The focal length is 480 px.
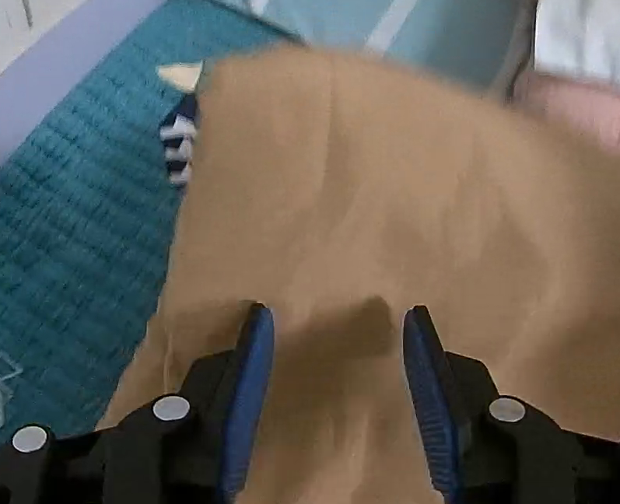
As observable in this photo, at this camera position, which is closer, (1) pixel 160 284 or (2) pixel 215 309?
(2) pixel 215 309

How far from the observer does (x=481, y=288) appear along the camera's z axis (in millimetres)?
148

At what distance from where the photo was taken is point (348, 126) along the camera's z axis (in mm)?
154

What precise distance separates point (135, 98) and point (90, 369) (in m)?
0.21

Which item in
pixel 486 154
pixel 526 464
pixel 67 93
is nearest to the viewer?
pixel 526 464

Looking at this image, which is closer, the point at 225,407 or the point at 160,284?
the point at 225,407

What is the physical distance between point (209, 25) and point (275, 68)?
291 millimetres

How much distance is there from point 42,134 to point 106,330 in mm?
158

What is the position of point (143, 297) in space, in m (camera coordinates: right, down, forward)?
(-0.105, 0.030, 0.291)

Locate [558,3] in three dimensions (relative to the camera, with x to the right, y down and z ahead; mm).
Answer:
(179, -177, 279)

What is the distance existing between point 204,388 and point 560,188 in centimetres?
14.9

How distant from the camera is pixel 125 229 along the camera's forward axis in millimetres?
306

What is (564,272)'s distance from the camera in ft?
0.51

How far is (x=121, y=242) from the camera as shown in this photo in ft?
0.99

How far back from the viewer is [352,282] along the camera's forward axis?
0.470 feet

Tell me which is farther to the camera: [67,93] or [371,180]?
[67,93]

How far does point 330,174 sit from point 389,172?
0.02 meters

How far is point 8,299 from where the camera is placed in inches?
10.58

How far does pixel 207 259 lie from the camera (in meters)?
0.14

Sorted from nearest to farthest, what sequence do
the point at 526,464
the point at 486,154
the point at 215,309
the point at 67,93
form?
the point at 526,464 < the point at 215,309 < the point at 486,154 < the point at 67,93

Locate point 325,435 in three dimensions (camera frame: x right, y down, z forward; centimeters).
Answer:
(0.4, 5.4, 13.4)

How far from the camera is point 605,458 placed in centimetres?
6.6

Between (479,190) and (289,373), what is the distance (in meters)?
0.09
